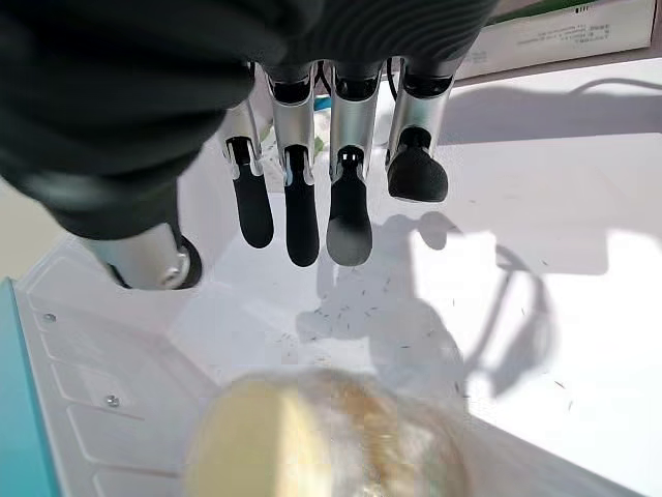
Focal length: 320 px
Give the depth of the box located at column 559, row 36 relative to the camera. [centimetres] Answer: The camera is separated from the box located at column 559, row 36 by 20.7 centimeters.
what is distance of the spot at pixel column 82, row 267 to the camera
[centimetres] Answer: In this image, the depth of the spot at pixel column 82, row 267 is roughly 22.7 centimeters.
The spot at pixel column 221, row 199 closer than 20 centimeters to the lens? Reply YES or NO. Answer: NO.
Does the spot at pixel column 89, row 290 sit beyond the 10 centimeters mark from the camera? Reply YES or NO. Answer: YES.
